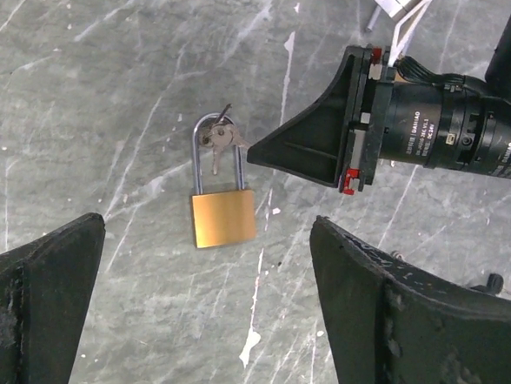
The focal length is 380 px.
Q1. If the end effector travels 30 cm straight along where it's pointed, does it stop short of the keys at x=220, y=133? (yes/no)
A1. No.

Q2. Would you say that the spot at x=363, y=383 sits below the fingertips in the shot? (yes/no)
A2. Yes.

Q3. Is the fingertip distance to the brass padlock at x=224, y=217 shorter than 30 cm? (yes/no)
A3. Yes.

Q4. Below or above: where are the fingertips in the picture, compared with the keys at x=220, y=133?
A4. Below.

